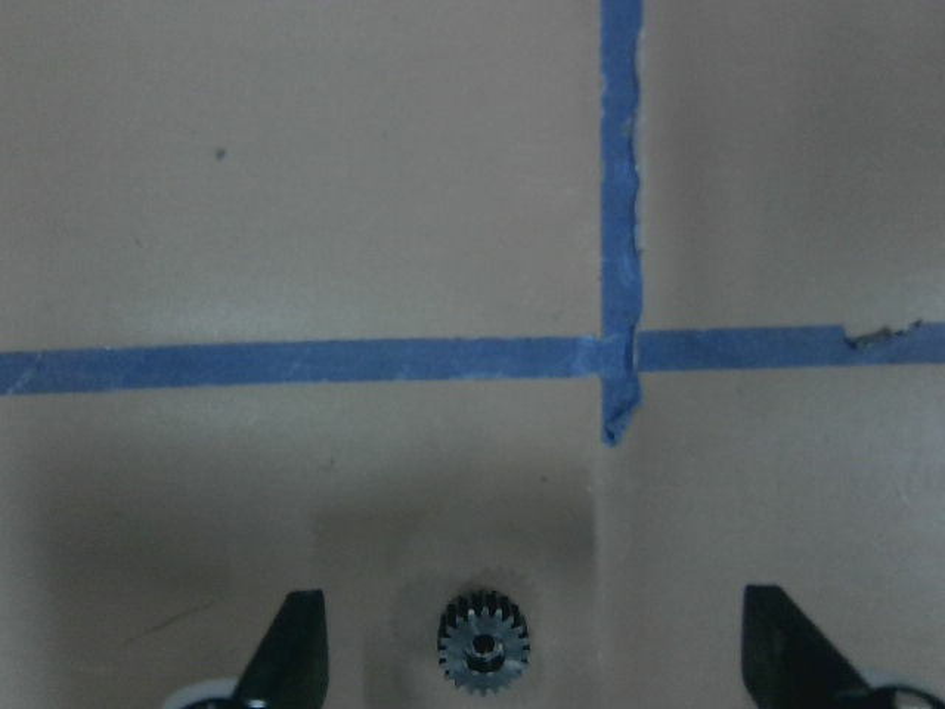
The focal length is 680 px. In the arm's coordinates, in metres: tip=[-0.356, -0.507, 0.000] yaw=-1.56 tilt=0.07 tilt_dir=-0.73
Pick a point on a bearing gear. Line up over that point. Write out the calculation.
Bearing gear: pixel (483, 646)
Spot straight below the gripper: (525, 587)
Error right in the image ≈ -0.011 m
Error up in the image ≈ -0.012 m
Image right, in the arm's axes = (cos(yaw), sin(yaw)) = (cos(-1.56), sin(-1.56)) = (0.011, -1.000)
Image up, in the arm's axes = (-sin(yaw), cos(yaw)) = (1.000, 0.011)
Move = error right × image right + error up × image up = -0.011 × (0.011, -1.000) + (-0.012) × (1.000, 0.011) = (-0.012, 0.011) m
Goal = tip + move = (-0.356, -0.507) + (-0.012, 0.011) = (-0.368, -0.496) m
Distance to move = √((-0.012)² + 0.011²) = 0.016 m
Lined up before moving (within 0.02 m)? 0.016 < 0.02, so yes
